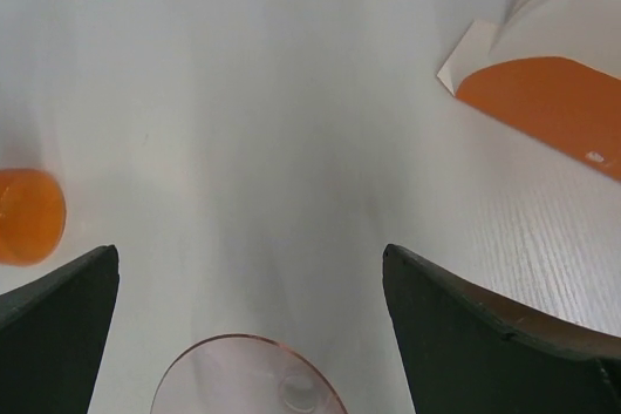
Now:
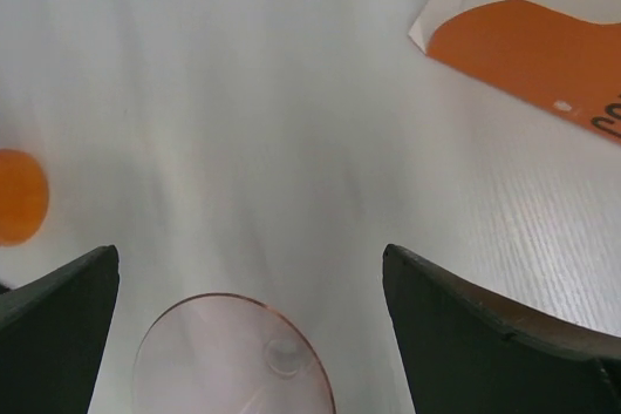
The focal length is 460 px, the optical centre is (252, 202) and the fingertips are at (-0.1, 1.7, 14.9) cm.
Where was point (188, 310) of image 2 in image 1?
[202, 353]
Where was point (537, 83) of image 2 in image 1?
[569, 134]
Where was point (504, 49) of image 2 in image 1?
[538, 100]
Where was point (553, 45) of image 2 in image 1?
[592, 101]
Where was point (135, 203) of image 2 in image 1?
[151, 230]
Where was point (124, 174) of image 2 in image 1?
[141, 199]
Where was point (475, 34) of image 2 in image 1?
[508, 84]
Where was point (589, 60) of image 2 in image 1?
out of view
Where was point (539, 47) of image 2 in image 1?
[576, 102]
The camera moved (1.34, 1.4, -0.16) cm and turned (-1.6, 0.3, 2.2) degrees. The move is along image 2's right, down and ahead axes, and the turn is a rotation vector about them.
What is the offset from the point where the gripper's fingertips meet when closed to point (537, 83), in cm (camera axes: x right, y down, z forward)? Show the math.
Same point in image 1: (569, 134)
Lens distortion: small
With the camera's turn undone = (569, 134) rotated by (1.6, -0.3, -2.2) degrees = (564, 109)
Shift in x = 564 - 537 = 27 px
Pixels from centre = 564 - 252 = 312 px
Depth = (focal length · move right - pixels from centre · move ahead) / shift = (460 · 1.34 - 312 · (-0.16)) / 27 = (616.4 - (-49.92)) / 27 = 666.32 / 27 = 24.7 cm
Right of the camera ≈ 15.5 cm
Down from the camera ≈ -6.5 cm
Offset = (right, down, depth) - fingertips = (15.5, -6.5, 24.7) - (-0.1, 1.7, 14.9) = (15.6, -8.2, 9.8) cm
Between the fingers? no
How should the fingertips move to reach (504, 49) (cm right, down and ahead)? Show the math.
Same point in image 1: (538, 100)
Lens distortion: small
With the camera's turn undone = (538, 100) rotated by (1.6, -0.3, -2.2) degrees = (532, 76)
Shift in x = 532 - 504 = 28 px
Pixels from centre = 532 - 252 = 280 px
Depth = (focal length · move right - pixels from centre · move ahead) / shift = (460 · 1.34 - 280 · (-0.16)) / 28 = (616.4 - (-44.8)) / 28 = 661.2 / 28 = 23.6 cm
Right of the camera ≈ 13.1 cm
Down from the camera ≈ -8.0 cm
Offset = (right, down, depth) - fingertips = (13.1, -8.0, 23.6) - (-0.1, 1.7, 14.9) = (13.2, -9.7, 8.7) cm
Between the fingers? no
